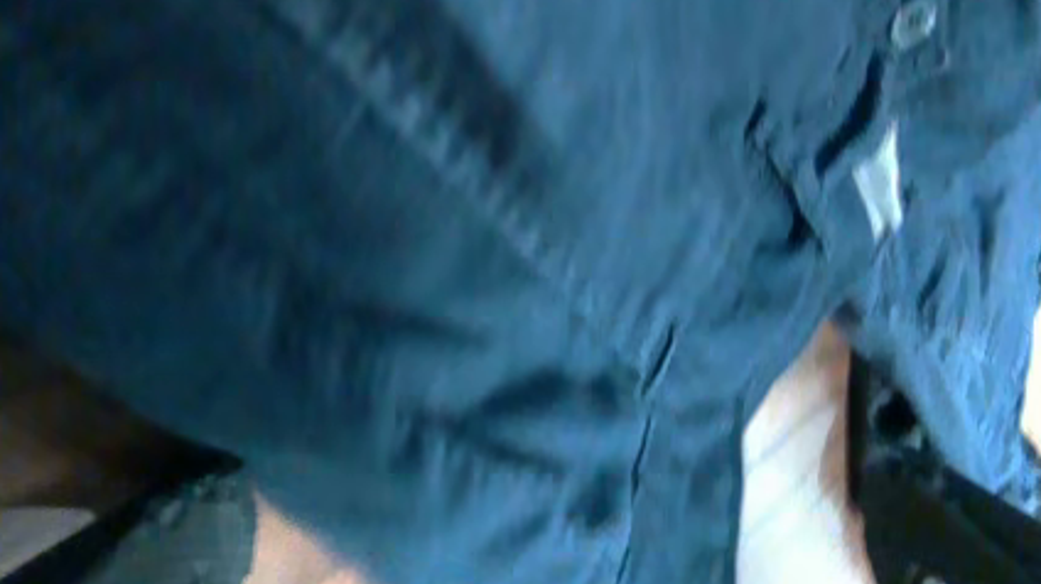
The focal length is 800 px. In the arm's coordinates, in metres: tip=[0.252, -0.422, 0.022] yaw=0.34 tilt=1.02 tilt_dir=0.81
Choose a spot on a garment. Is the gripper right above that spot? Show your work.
Garment: pixel (359, 84)
Going straight down, the gripper lands at: (405, 450)
Error right in the picture: about -0.006 m
Error up in the picture: about 0.050 m
Picture right, in the arm's axes = (cos(yaw), sin(yaw)) = (cos(0.34), sin(0.34)) = (0.943, 0.333)
Picture up, in the arm's axes = (-sin(yaw), cos(yaw)) = (-0.333, 0.943)
Move = error right * picture right + error up * picture up = -0.006 * (0.943, 0.333) + 0.050 * (-0.333, 0.943) = (-0.022, 0.045) m
New position = tip + move = (0.252, -0.422) + (-0.022, 0.045) = (0.230, -0.377) m
Distance to move = sqrt((-0.022)^2 + 0.045^2) = 0.050 m
Lined up (within 0.02 m)? 0.050 >= 0.02, so no
